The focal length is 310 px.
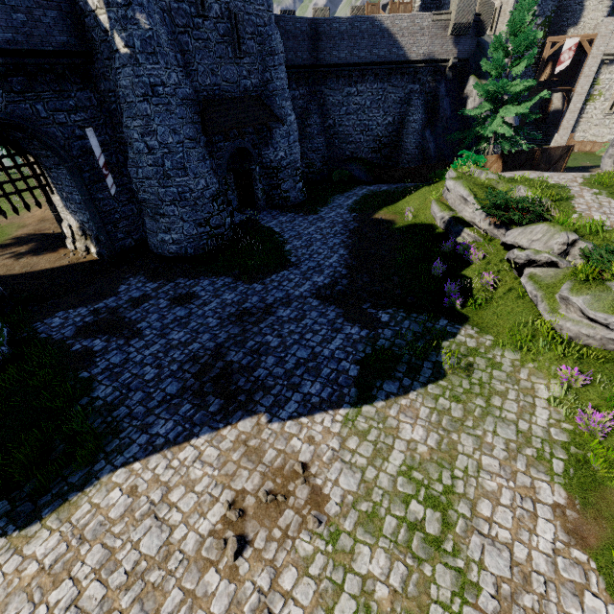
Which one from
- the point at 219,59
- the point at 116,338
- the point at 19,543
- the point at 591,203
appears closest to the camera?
the point at 19,543

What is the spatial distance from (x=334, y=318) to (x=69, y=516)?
8.43 metres

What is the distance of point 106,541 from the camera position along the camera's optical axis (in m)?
5.78

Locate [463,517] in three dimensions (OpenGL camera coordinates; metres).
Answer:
(3.00, -4.03, -5.87)

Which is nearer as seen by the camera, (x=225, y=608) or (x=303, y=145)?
(x=225, y=608)

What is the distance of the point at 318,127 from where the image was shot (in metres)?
25.1

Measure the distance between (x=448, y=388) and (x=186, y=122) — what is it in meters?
14.9

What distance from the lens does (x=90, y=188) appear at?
1472 centimetres

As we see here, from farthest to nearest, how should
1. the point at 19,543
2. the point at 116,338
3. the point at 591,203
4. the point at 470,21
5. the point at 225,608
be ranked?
the point at 470,21 → the point at 591,203 → the point at 116,338 → the point at 19,543 → the point at 225,608

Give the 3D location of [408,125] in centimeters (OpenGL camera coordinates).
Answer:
(832, 1494, -2523)

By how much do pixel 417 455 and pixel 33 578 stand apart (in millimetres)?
7568

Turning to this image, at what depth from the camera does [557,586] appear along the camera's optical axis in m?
5.04

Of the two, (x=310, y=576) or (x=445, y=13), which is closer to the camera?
(x=310, y=576)

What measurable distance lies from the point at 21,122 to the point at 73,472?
13189 mm

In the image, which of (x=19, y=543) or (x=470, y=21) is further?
(x=470, y=21)

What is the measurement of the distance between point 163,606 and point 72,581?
1.75m

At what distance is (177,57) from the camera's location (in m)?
12.9

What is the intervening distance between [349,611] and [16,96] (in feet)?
61.4

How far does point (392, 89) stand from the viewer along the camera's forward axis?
24.3 m

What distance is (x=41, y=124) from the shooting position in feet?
41.2

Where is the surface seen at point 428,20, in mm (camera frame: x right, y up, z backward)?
(8518, 20099, -21547)

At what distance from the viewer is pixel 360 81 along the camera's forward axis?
24.0 metres

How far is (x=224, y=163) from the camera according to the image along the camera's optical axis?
56.0ft
